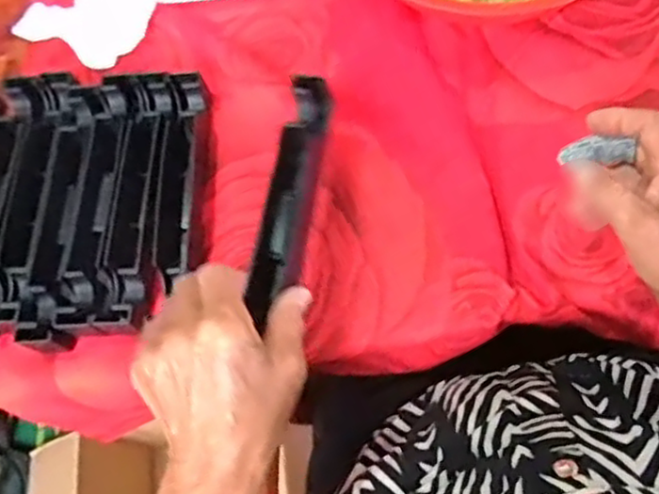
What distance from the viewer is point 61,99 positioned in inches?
22.25

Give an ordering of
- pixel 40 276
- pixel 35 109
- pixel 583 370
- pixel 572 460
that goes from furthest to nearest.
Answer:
pixel 35 109
pixel 40 276
pixel 583 370
pixel 572 460

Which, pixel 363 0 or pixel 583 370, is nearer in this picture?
pixel 583 370

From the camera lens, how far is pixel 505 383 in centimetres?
44.3

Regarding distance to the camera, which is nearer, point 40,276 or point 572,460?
point 572,460

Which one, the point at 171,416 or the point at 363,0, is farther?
the point at 363,0

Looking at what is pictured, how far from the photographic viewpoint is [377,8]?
564 millimetres

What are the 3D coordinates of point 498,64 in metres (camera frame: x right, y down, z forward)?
(0.135, -0.144, 0.523)

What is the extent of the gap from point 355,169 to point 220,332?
203mm

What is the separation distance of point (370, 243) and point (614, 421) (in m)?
0.206

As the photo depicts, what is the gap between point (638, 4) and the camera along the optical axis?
0.528 meters

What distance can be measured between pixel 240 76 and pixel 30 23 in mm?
161

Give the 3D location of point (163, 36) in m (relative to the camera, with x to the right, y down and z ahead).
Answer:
(-0.128, -0.171, 0.591)

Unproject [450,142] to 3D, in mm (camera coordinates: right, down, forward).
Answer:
(94, -79, 506)

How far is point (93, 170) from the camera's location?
21.13 inches

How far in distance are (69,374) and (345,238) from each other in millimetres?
205

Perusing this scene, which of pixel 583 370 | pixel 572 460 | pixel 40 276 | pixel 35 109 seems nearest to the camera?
pixel 572 460

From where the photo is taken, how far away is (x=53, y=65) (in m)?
0.600

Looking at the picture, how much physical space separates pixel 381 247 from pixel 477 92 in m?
0.145

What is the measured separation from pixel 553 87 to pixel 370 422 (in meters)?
0.306

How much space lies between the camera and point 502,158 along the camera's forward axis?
49.2 centimetres

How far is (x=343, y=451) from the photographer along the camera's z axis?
22.38 inches

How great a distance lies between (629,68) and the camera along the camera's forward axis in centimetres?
50.4
